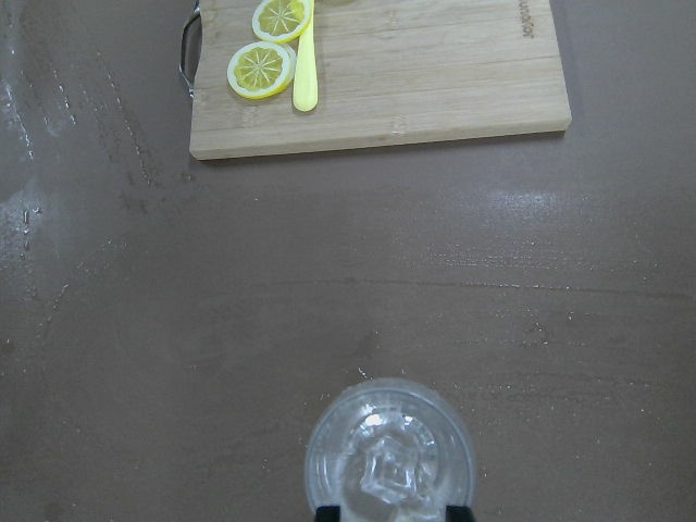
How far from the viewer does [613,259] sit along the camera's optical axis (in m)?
0.394

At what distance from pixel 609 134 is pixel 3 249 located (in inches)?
21.35

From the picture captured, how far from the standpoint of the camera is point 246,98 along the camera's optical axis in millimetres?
452

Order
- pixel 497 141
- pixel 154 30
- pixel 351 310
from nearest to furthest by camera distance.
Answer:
1. pixel 351 310
2. pixel 497 141
3. pixel 154 30

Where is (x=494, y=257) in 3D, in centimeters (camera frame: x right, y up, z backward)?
(11.6, 0.2, -40.4)

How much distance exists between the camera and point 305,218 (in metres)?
0.432

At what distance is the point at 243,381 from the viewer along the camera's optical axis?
0.397 m

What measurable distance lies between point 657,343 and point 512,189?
0.521 feet

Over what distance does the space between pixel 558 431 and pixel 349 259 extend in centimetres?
20.2

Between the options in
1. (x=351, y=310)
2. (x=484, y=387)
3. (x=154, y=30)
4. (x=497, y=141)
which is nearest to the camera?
(x=484, y=387)

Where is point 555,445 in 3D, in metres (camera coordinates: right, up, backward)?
(0.147, -0.133, -0.360)

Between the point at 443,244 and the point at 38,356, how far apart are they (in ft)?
1.149

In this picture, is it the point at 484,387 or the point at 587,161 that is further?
the point at 587,161

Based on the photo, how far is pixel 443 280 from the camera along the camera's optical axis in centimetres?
40.3

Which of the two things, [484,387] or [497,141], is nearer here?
[484,387]

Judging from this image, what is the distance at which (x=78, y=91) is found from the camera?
496 millimetres

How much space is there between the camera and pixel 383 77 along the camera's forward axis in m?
0.445

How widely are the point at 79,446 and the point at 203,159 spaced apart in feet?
0.844

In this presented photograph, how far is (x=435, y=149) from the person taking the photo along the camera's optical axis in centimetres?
43.7

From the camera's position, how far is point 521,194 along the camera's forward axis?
417 mm

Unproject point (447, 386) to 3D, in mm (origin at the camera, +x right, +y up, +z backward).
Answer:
(74, -96, -379)

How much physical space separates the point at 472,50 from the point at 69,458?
0.476 m

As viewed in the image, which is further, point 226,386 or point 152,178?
point 152,178
